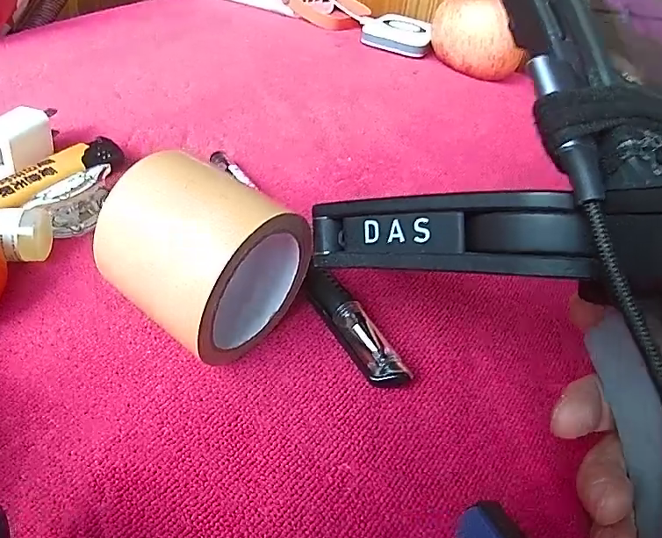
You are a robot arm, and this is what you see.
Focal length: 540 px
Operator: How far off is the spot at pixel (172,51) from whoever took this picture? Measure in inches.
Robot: Around 15.1in.
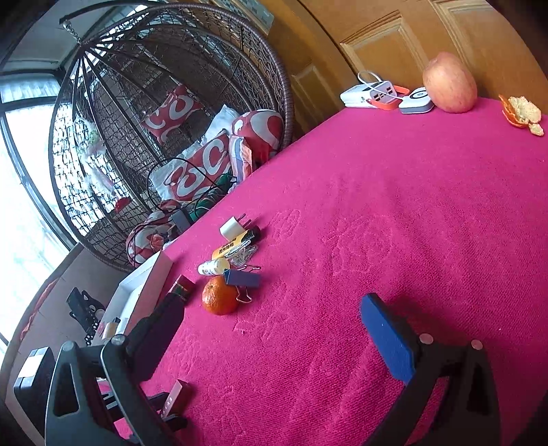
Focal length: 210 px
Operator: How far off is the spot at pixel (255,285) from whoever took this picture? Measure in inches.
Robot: Around 7.9in.
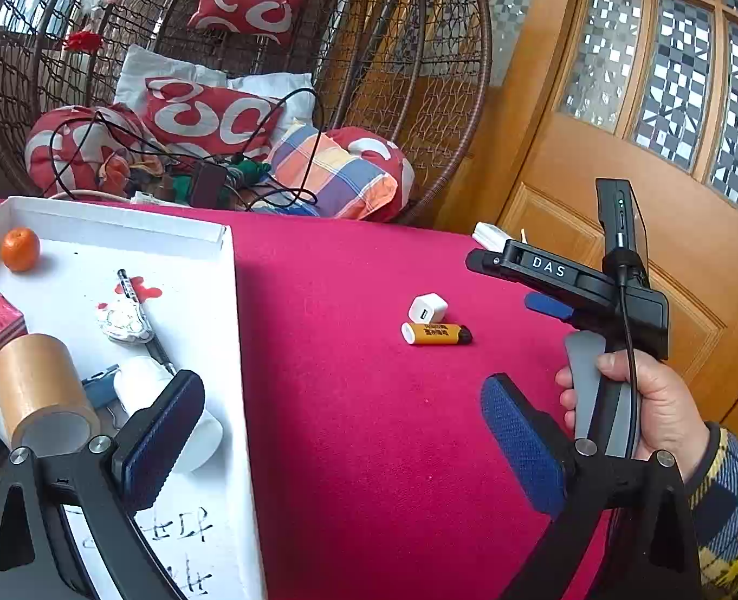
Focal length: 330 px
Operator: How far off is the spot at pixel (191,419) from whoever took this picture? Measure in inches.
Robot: Around 3.7in.
